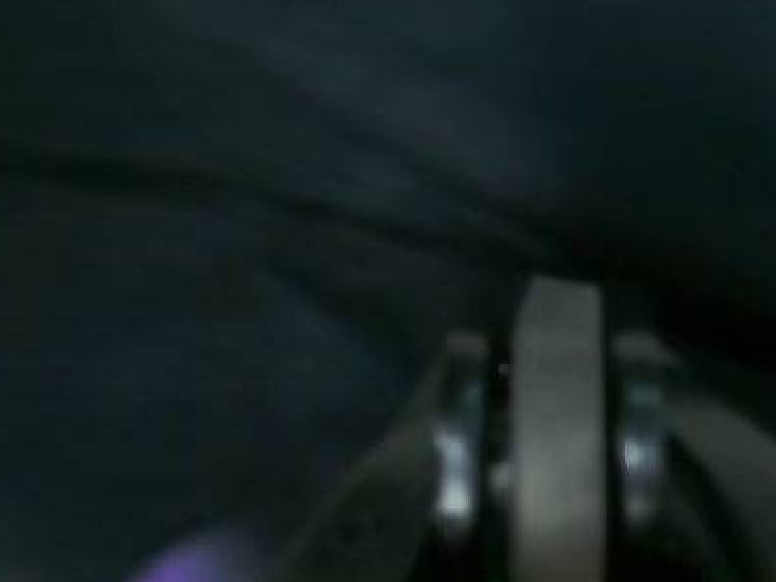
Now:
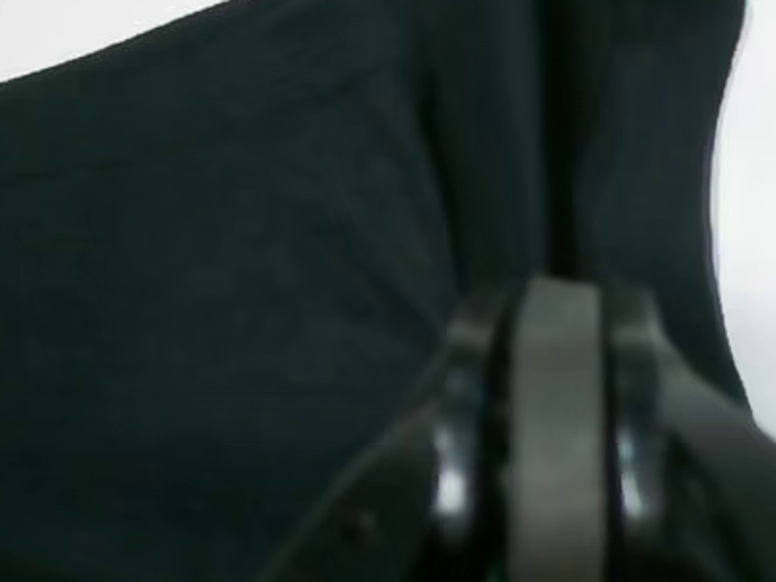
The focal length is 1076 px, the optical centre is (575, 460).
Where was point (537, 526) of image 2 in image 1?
moved
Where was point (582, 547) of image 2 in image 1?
moved
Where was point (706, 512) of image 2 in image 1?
on the gripper
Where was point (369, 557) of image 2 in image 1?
on the gripper
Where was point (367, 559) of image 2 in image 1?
on the gripper
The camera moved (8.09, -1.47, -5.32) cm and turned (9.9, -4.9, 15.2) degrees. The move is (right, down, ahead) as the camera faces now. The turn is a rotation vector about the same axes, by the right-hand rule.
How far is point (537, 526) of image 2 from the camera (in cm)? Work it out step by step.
Same point in image 1: it moved, so can't triangulate
Estimated depth ≈ 9.3 cm
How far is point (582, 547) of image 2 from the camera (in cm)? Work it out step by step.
Same point in image 1: it moved, so can't triangulate
Estimated depth ≈ 9.3 cm
